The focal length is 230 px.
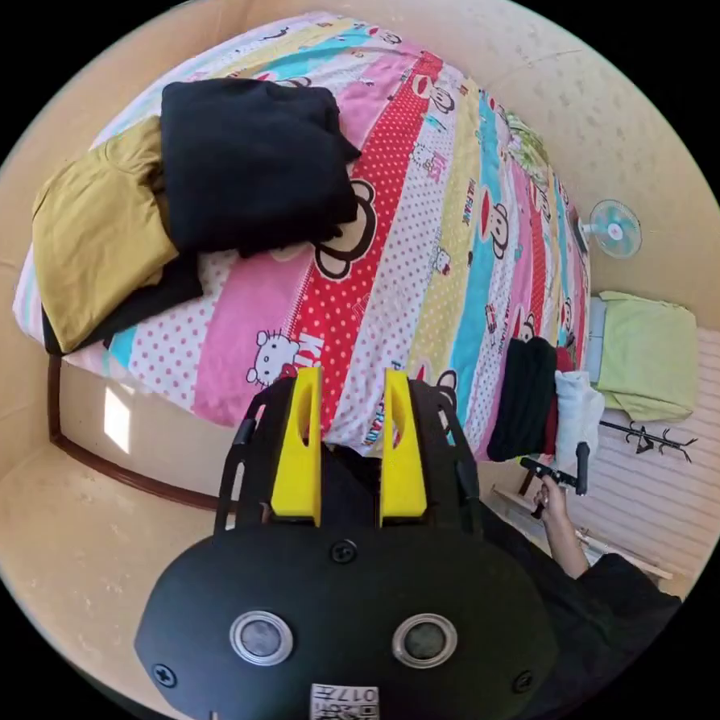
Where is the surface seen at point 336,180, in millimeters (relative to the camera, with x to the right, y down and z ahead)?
(-32, -260, 273)

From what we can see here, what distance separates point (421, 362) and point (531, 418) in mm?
394

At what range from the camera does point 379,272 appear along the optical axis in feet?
1.287

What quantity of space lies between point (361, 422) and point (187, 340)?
318 millimetres

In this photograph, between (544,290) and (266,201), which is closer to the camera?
(266,201)

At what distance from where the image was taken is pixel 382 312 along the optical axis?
400 millimetres

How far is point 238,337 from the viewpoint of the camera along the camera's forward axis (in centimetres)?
30.8

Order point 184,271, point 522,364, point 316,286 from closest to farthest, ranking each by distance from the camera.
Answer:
point 184,271
point 316,286
point 522,364

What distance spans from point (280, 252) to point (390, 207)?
0.761 ft

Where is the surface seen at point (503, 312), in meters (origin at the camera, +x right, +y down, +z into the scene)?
(0.410, -0.141, 0.574)

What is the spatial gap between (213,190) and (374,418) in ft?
1.448

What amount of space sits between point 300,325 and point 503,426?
58.7 centimetres

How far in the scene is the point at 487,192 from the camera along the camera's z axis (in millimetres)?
514

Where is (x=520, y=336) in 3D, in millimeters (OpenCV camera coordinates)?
(507, -81, 618)

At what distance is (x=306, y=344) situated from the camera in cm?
34.6

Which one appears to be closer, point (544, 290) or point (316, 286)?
point (316, 286)

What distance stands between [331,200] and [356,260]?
4.51 inches

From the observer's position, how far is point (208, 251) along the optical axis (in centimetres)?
27.6

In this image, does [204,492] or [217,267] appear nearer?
[217,267]

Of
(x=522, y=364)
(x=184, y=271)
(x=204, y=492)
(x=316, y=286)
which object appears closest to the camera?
(x=184, y=271)

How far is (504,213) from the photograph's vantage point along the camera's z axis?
0.554 meters

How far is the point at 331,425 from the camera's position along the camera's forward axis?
38.3cm

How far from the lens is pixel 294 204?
26.4 centimetres
